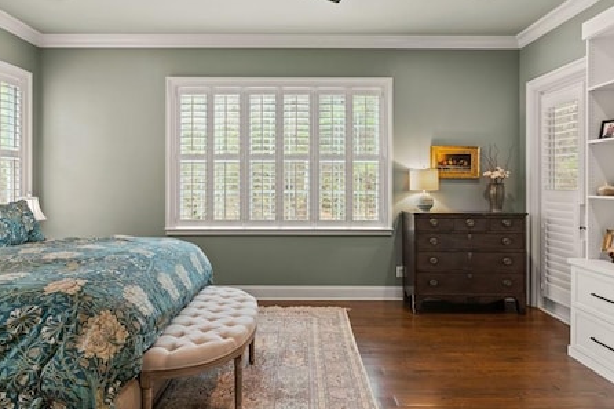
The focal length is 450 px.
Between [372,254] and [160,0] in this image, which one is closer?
[160,0]

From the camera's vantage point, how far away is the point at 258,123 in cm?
487

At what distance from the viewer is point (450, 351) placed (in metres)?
3.37

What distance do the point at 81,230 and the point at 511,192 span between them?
4700 mm

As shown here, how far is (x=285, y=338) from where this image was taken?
3.59 meters

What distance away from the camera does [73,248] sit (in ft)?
9.26

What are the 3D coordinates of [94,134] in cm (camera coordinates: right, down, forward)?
(-231, -77, 483)

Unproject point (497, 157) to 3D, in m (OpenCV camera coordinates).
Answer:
(2.09, -0.52, 4.87)

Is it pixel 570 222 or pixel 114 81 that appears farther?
pixel 114 81

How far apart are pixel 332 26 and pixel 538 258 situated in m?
3.16

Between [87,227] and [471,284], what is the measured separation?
4065mm

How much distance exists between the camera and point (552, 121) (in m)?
4.37

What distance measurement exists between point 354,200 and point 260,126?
4.31 feet

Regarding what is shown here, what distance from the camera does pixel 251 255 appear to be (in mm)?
4872

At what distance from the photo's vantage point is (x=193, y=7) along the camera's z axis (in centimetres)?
399

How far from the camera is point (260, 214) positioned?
490 centimetres

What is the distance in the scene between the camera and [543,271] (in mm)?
4508

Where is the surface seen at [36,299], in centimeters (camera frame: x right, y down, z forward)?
(-110, 39, 182)

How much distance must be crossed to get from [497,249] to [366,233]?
132 cm

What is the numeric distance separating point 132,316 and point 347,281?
3189 mm
